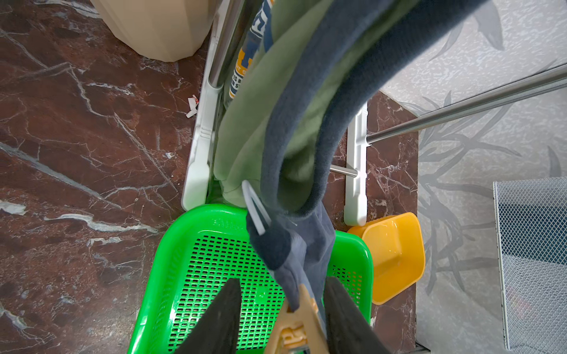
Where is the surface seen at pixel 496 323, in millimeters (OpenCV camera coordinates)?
(551, 354, 508)

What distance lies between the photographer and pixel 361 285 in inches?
15.35

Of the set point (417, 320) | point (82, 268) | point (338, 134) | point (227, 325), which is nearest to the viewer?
point (227, 325)

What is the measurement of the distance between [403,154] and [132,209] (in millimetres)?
734

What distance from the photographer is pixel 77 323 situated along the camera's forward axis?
10.14 inches

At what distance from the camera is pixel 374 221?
495 mm

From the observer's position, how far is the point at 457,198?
63.6cm

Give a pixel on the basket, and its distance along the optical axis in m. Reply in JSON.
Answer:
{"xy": [165, 245], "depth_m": 0.232}

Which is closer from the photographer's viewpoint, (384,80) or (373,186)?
(384,80)

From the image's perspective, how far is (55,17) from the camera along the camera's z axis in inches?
10.99

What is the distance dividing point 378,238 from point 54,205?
0.645 metres

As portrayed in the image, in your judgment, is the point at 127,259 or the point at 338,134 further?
the point at 127,259

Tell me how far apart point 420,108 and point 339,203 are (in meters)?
0.527

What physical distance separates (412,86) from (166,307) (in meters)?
0.822

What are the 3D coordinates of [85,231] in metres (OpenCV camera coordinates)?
(-0.269, 0.070, 0.271)

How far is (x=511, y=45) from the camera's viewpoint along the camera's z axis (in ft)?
1.553

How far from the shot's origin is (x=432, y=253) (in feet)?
2.167

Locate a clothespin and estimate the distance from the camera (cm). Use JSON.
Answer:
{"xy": [296, 324], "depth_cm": 8.9}

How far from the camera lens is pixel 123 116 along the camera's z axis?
0.304 meters
